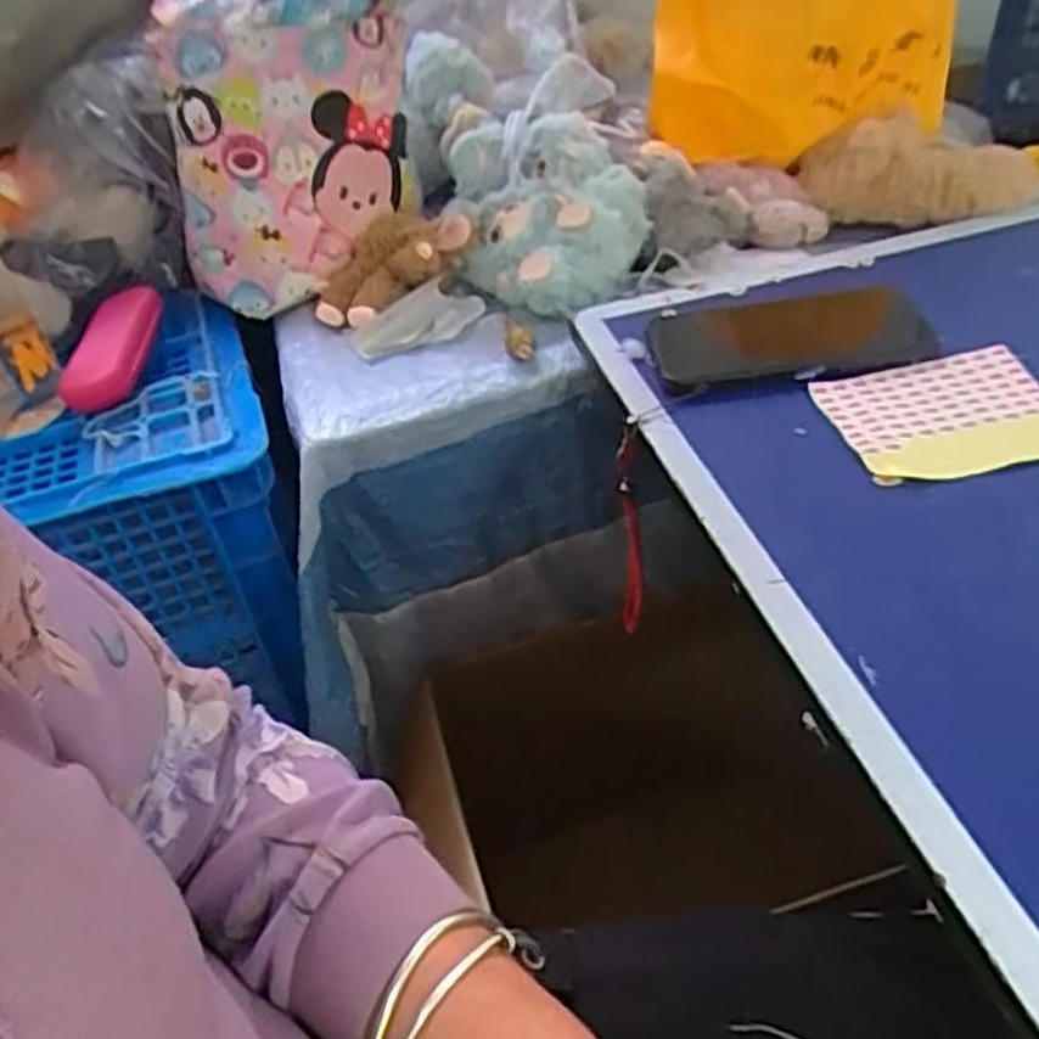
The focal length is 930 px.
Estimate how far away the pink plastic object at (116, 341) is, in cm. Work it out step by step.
Endpoints: (149, 285), (79, 412)
Physical span ~ 10.7 cm
Span in pixels = sqrt((149 - 79)**2 + (412 - 285)**2) = 145 px
Distance = focal length * physical span / span in pixels = 930 * 10.7 / 145 = 68.6 cm
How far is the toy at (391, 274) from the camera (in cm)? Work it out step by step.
Endpoints: (314, 314), (468, 217)
Physical span ~ 14.0 cm
Span in pixels = sqrt((468 - 314)**2 + (314 - 217)**2) = 182 px
Distance = focal length * physical span / span in pixels = 930 * 14.0 / 182 = 71.5 cm
